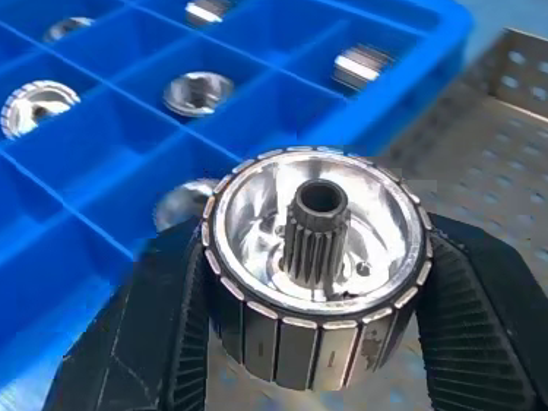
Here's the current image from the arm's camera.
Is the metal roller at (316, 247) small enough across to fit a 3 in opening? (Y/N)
Y
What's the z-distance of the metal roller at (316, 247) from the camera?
8.1 cm
